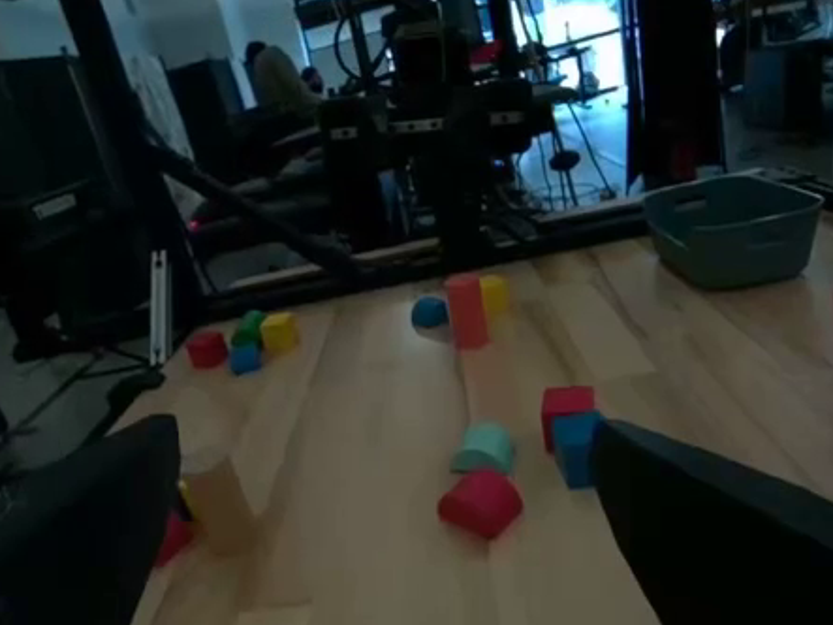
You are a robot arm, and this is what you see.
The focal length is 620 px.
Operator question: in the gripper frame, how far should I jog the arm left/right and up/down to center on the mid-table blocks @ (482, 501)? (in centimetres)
It's 6.9 centimetres to the right and 14.4 centimetres down.
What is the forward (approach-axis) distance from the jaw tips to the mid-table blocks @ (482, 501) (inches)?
About 7.2 inches, forward only.
